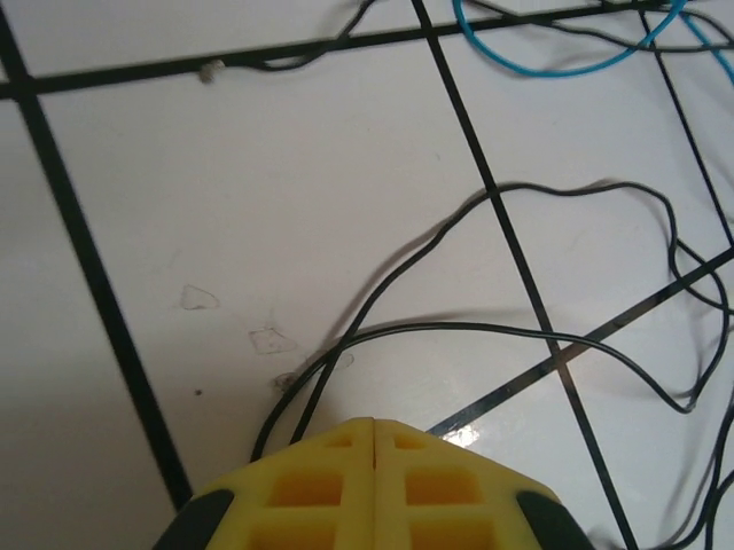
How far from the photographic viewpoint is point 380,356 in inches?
4.22

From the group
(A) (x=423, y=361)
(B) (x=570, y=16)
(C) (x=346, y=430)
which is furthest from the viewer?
(B) (x=570, y=16)

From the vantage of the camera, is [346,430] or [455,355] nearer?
[346,430]

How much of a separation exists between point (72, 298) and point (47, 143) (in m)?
0.031

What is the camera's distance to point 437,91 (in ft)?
0.413

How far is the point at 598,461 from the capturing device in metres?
0.128

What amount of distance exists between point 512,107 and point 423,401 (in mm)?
91

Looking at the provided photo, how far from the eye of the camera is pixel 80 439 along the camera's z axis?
3.23 inches

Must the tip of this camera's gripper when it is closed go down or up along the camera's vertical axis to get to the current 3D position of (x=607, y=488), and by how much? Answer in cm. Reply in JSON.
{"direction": "down", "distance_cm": 2.6}

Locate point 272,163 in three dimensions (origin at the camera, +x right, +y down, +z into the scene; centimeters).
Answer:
(-2.1, -2.6, 10.4)

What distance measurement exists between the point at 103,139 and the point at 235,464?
0.071 metres

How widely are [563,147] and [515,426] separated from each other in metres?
0.087

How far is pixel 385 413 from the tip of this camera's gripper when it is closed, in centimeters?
1.3

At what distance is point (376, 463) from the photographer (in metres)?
0.072

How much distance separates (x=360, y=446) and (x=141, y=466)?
1.67 inches

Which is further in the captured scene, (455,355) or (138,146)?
(455,355)

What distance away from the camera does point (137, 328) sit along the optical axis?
0.290 ft

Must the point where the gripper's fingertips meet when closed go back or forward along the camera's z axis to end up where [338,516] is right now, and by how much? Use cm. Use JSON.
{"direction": "back", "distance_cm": 3.5}

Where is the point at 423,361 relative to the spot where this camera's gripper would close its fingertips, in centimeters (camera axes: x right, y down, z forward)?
(1.3, -1.4, 1.8)

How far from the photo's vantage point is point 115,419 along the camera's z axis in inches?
3.33

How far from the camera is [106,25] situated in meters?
0.095

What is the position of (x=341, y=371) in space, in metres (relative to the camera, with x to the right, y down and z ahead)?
(-0.005, 0.021, 0.103)

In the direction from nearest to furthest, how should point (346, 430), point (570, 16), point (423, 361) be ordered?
point (346, 430) < point (423, 361) < point (570, 16)

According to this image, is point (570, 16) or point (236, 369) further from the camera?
point (570, 16)

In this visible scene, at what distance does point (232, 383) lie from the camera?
94mm

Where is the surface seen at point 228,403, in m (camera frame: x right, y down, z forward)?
(-0.028, 0.026, 0.093)
